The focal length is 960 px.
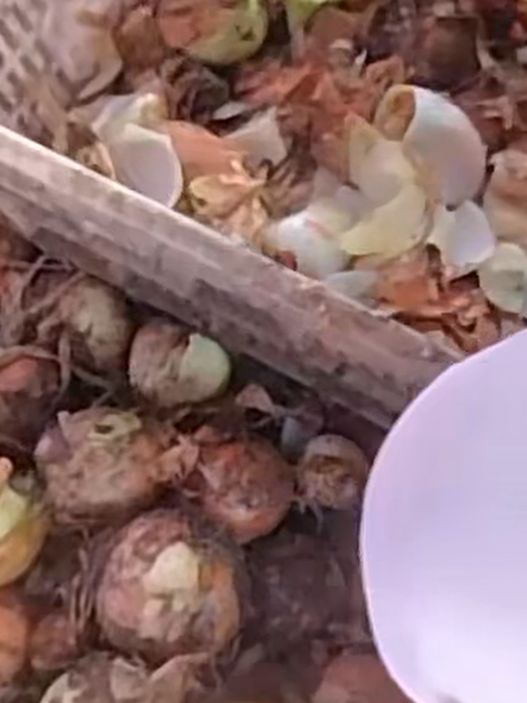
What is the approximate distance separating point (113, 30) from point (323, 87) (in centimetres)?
22.4

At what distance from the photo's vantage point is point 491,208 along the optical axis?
23.36 inches

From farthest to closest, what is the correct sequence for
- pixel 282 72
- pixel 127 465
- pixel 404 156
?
pixel 282 72 → pixel 127 465 → pixel 404 156

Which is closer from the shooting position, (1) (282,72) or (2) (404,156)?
(2) (404,156)

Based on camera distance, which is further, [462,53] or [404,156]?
[462,53]

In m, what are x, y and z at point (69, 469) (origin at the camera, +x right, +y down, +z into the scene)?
(-0.116, 0.072, 0.609)

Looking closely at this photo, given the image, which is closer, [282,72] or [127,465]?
[127,465]

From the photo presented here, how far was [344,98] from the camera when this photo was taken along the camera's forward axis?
0.61 metres

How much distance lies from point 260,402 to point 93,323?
0.446 ft

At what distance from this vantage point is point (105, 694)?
1.756ft

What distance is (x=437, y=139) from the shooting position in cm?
56.1

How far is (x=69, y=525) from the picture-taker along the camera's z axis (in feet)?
2.03

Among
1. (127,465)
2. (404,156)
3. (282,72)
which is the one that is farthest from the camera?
(282,72)

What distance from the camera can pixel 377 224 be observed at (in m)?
0.54

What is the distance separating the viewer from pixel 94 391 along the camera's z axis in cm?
69.1

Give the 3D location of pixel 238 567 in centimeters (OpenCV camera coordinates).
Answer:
(-1.4, 13.2, 58.9)

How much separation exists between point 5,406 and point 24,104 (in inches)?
8.40

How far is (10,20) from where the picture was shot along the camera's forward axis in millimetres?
666

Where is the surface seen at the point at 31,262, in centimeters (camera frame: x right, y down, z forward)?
(-16.3, -6.3, 72.6)

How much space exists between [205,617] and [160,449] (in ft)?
0.39

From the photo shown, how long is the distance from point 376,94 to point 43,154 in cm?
21.3

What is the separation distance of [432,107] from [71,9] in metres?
0.29

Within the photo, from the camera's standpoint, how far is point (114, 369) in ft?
2.35
